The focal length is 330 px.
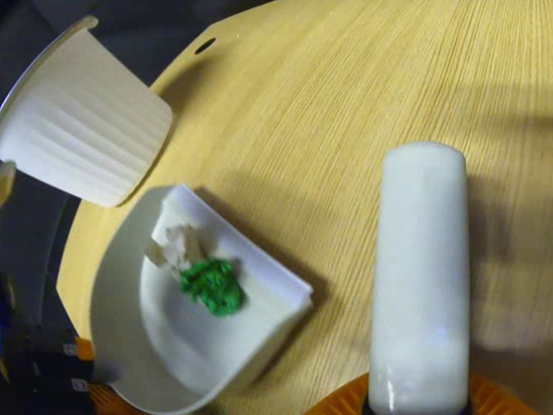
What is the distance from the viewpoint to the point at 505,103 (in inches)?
6.28

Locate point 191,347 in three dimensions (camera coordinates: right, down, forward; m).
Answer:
(-0.080, 0.122, 0.239)

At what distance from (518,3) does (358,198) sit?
0.278m

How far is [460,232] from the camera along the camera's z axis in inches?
3.96

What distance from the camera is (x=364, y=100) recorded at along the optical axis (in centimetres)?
22.9

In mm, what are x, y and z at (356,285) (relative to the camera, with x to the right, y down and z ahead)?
(43, 49, 170)

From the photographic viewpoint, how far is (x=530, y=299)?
4.33 inches

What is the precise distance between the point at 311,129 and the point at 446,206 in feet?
0.535

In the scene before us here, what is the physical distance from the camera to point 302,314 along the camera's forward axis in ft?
0.594

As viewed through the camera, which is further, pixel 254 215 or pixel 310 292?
pixel 254 215

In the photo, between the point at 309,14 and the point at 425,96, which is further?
the point at 309,14

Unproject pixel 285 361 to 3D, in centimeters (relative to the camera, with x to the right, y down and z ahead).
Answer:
(-0.2, 10.5, 18.0)

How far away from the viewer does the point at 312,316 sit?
7.10 inches

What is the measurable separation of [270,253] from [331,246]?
47 millimetres

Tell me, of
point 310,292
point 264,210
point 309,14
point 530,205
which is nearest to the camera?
point 530,205

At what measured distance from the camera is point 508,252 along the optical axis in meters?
0.126

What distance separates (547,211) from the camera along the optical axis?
0.394ft

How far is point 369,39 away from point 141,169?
313mm

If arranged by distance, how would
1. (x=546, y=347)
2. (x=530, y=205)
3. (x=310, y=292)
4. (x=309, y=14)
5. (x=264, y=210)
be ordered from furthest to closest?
(x=309, y=14), (x=264, y=210), (x=310, y=292), (x=530, y=205), (x=546, y=347)

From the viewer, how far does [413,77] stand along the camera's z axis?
0.701 feet

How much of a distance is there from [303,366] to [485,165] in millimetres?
171

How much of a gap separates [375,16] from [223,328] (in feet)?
1.200

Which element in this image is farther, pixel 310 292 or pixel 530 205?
pixel 310 292
